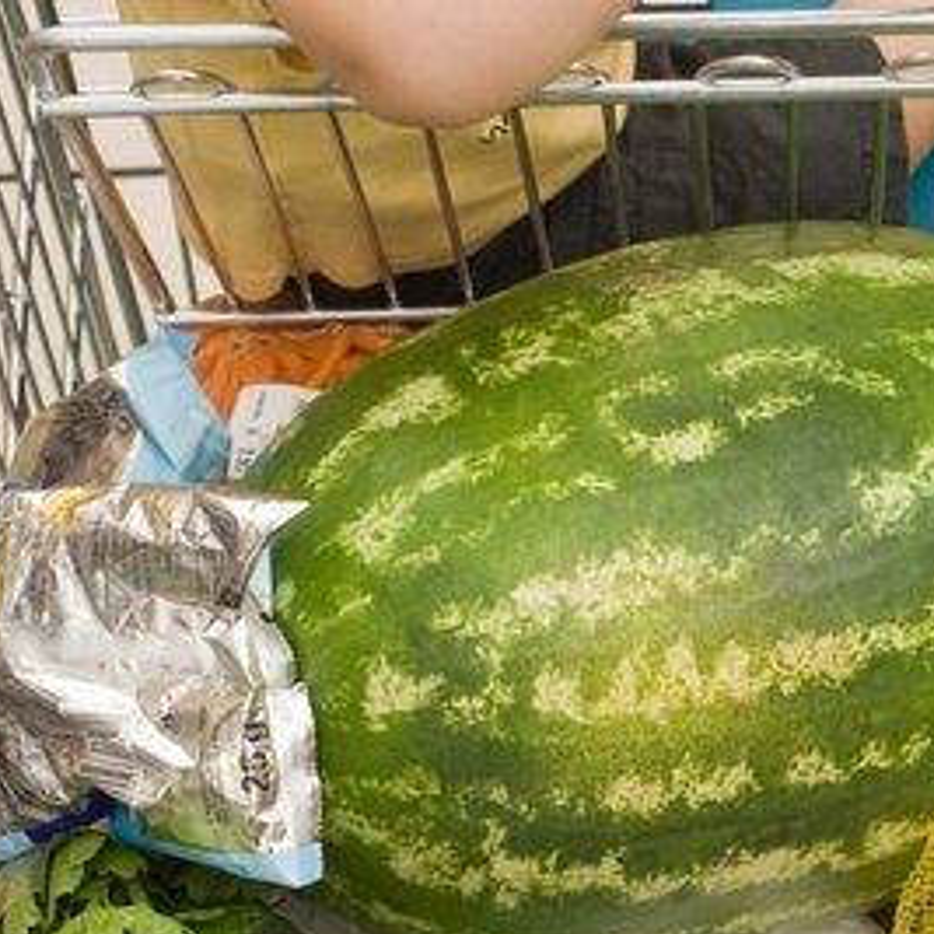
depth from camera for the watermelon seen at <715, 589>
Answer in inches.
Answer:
51.9 inches
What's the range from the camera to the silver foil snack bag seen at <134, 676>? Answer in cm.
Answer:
129.8 centimetres
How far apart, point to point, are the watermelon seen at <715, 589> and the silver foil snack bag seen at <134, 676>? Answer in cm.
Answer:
19.3 centimetres
